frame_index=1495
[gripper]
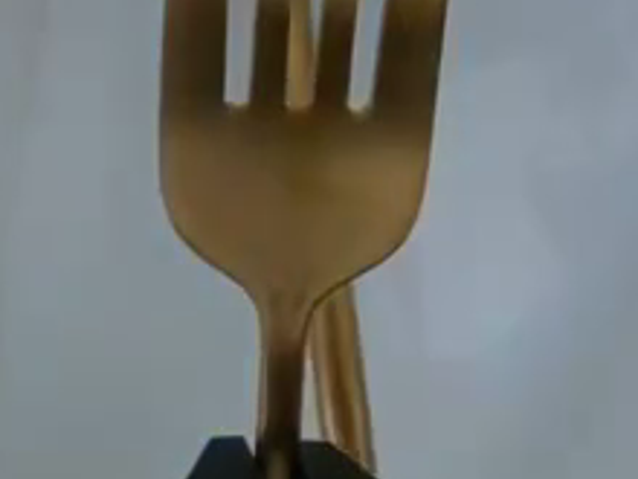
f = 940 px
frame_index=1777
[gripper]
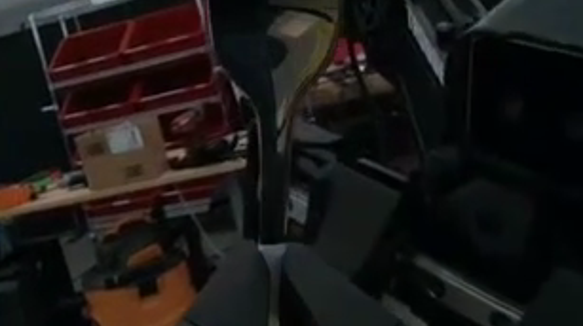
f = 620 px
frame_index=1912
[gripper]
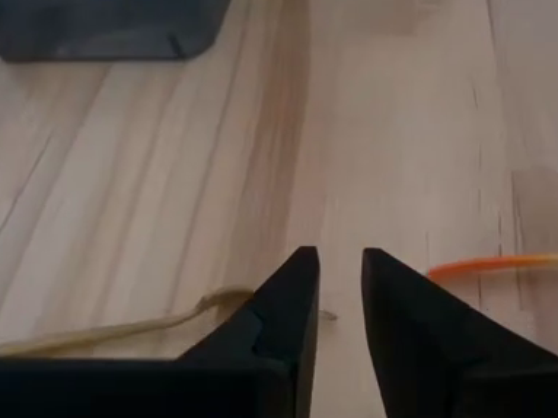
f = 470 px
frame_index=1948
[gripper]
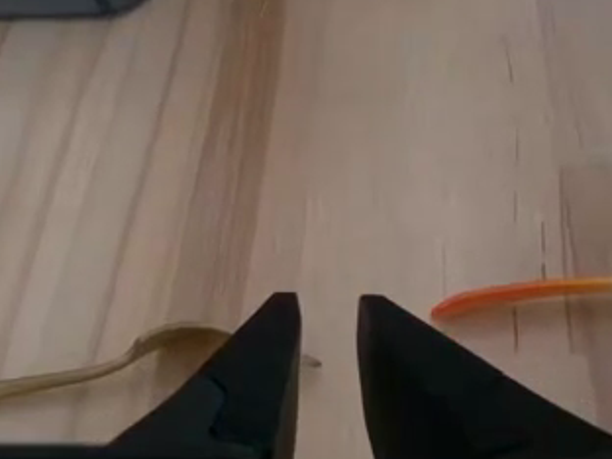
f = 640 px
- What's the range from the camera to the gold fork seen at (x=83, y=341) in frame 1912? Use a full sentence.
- Along the camera's viewing axis, the gold fork seen at (x=83, y=341) in frame 1912 is 0.229 meters out.
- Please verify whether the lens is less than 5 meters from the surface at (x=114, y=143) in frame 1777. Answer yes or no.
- Yes.
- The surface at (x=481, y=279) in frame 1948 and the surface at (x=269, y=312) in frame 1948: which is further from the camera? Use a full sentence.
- In terms of distance to the camera, between the surface at (x=481, y=279) in frame 1948 and the surface at (x=269, y=312) in frame 1948 the larger belongs to the surface at (x=481, y=279) in frame 1948.
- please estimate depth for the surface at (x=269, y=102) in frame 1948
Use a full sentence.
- From where the picture was taken, the surface at (x=269, y=102) in frame 1948 is about 0.269 meters away.
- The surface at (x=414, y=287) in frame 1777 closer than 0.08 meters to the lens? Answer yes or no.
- No.
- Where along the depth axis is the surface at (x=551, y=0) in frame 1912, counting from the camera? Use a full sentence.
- The estimated depth of the surface at (x=551, y=0) in frame 1912 from the camera is 0.285 meters.
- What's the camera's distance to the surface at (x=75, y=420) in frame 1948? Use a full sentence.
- The surface at (x=75, y=420) in frame 1948 sits 0.209 meters from the camera.
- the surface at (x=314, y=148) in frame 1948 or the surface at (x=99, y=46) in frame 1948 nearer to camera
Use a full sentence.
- Of the two, the surface at (x=314, y=148) in frame 1948 and the surface at (x=99, y=46) in frame 1948, the one nearest the camera is the surface at (x=314, y=148) in frame 1948.
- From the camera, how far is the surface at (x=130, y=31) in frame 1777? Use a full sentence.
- Seen from the camera, the surface at (x=130, y=31) in frame 1777 lies at a depth of 3.507 meters.
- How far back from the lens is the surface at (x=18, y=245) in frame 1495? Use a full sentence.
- The surface at (x=18, y=245) in frame 1495 lies at roughly 0.183 meters from the camera.
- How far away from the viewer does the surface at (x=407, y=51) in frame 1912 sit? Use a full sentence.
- The picture puts the surface at (x=407, y=51) in frame 1912 at a depth of 0.286 meters.
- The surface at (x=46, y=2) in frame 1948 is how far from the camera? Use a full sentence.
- The depth of the surface at (x=46, y=2) in frame 1948 is 0.298 meters.
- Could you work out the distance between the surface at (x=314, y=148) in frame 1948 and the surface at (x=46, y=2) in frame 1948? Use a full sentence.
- The surface at (x=46, y=2) in frame 1948 lies at a distance from the surface at (x=314, y=148) in frame 1948 of about 0.156 meters.
